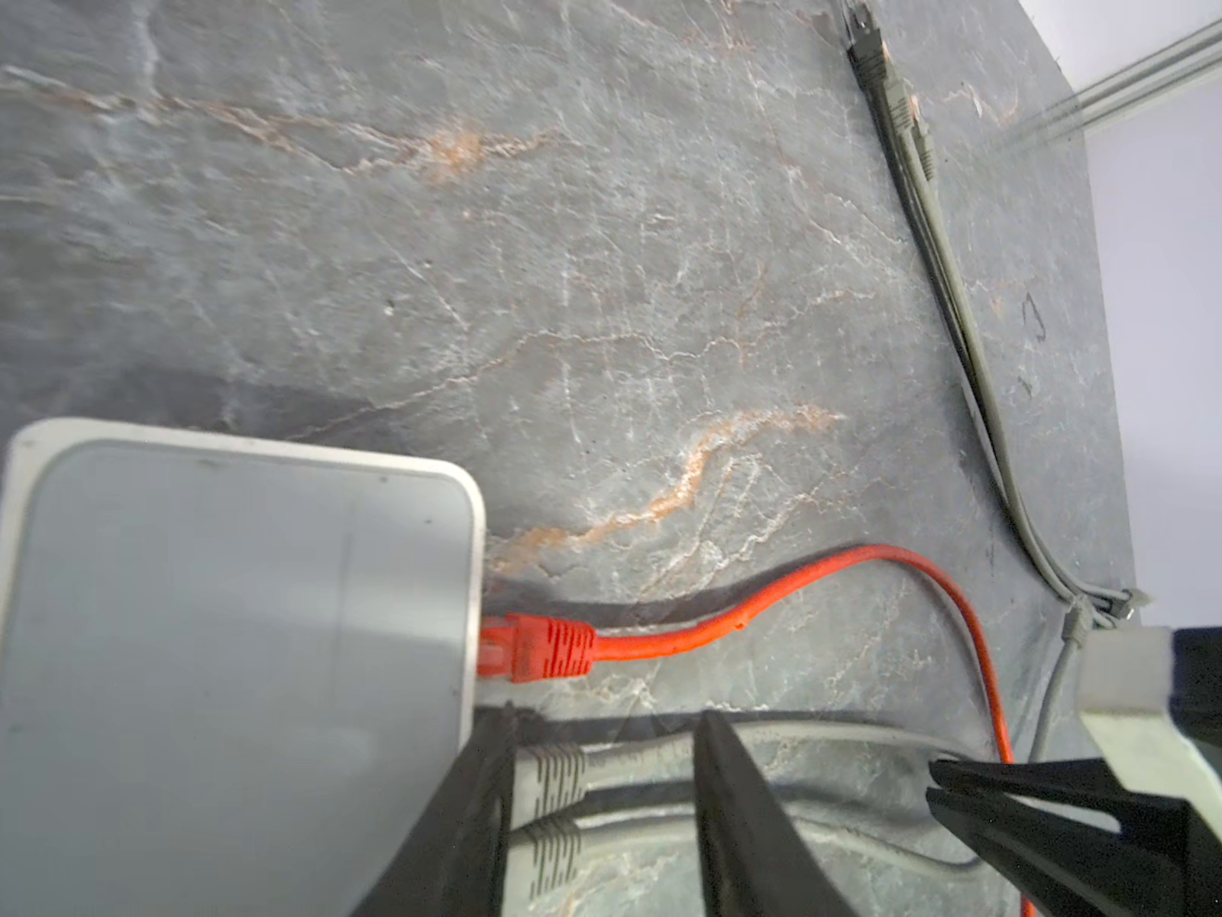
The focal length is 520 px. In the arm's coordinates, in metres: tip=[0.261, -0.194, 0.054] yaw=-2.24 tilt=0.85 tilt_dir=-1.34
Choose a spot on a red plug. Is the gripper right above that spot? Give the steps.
Red plug: pixel (531, 647)
Spot straight below the gripper: (493, 697)
Gap right in the image ~ 0.001 m
Gap up in the image ~ 0.013 m
Image right, in the arm's axes = (cos(yaw), sin(yaw)) = (cos(-2.24), sin(-2.24)) = (-0.620, -0.784)
Image up, in the arm's axes = (-sin(yaw), cos(yaw)) = (0.784, -0.620)
Move = gap right * image right + gap up * image up = 0.001 * (-0.620, -0.784) + 0.013 * (0.784, -0.620) = (0.010, -0.009) m
Target = tip + move = (0.261, -0.194) + (0.010, -0.009) = (0.271, -0.203) m
Length of the move = sqrt(0.010**2 + (-0.009)**2) = 0.013 m
Lined up (within 0.02 m)? 0.013 < 0.02, so yes
